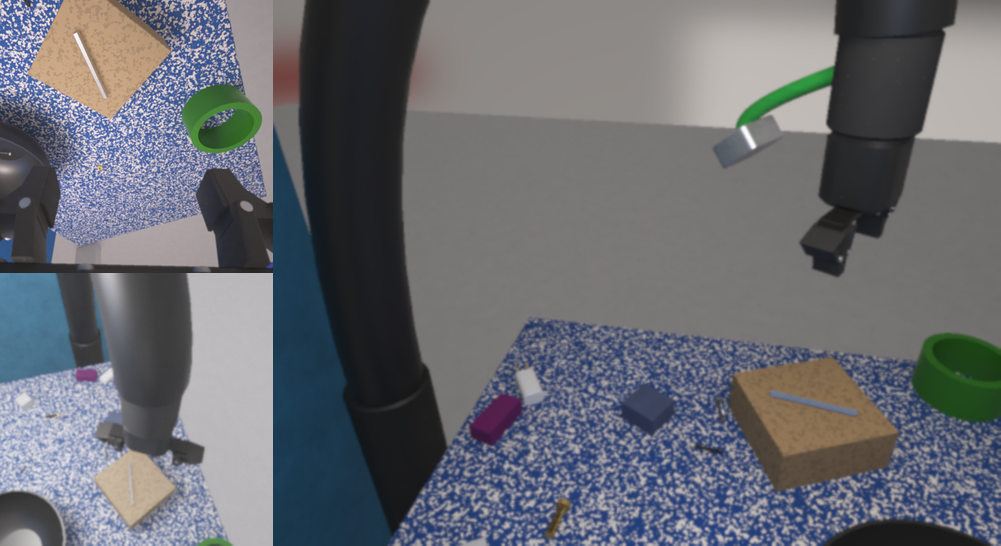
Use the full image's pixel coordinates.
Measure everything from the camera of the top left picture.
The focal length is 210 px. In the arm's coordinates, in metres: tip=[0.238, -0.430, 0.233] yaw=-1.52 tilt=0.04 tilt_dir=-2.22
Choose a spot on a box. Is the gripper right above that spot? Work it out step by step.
Box: pixel (105, 45)
Going straight down, the gripper lands at: (115, 60)
Error right in the image ≈ -0.011 m
Error up in the image ≈ 0.017 m
Image right, in the arm's axes = (cos(yaw), sin(yaw)) = (cos(-1.52), sin(-1.52)) = (0.051, -0.999)
Image up, in the arm's axes = (-sin(yaw), cos(yaw)) = (0.999, 0.051)
Move = error right · image right + error up · image up = -0.011 · (0.051, -0.999) + 0.017 · (0.999, 0.051) = (0.016, 0.012) m
Target = tip + move = (0.238, -0.430) + (0.016, 0.012) = (0.254, -0.418) m
Distance to move = √(0.016² + 0.012²) = 0.02000 m
Lined up (within 0.02 m)? 0.02000 ≥ 0.02, so no
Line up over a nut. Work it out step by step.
Nut: pixel (99, 167)
Going straight down, the gripper lands at: (115, 60)
Error right in the image ≈ -0.025 m
Error up in the image ≈ -0.246 m
Image right, in the arm's axes = (cos(yaw), sin(yaw)) = (cos(-1.52), sin(-1.52)) = (0.051, -0.999)
Image up, in the arm's axes = (-sin(yaw), cos(yaw)) = (0.999, 0.051)
Move = error right · image right + error up · image up = -0.025 · (0.051, -0.999) + (-0.246) · (0.999, 0.051) = (-0.247, 0.012) m
Target = tip + move = (0.238, -0.430) + (-0.247, 0.012) = (-0.009, -0.418) m
Distance to move = √((-0.247)² + 0.012²) = 0.247 m
Already lined up (within 0.02 m)? 0.247 ≥ 0.02, so no
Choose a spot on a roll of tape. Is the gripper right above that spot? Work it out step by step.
Roll of tape: pixel (224, 131)
Going straight down, the gripper lands at: (115, 60)
Error right in the image ≈ 0.181 m
Error up in the image ≈ -0.137 m
Image right, in the arm's axes = (cos(yaw), sin(yaw)) = (cos(-1.52), sin(-1.52)) = (0.051, -0.999)
Image up, in the arm's axes = (-sin(yaw), cos(yaw)) = (0.999, 0.051)
Move = error right · image right + error up · image up = 0.181 · (0.051, -0.999) + (-0.137) · (0.999, 0.051) = (-0.128, -0.188) m
Target = tip + move = (0.238, -0.430) + (-0.128, -0.188) = (0.110, -0.618) m
Distance to move = √((-0.128)² + (-0.188)²) = 0.227 m
Lined up (within 0.02 m)? 0.227 ≥ 0.02, so no
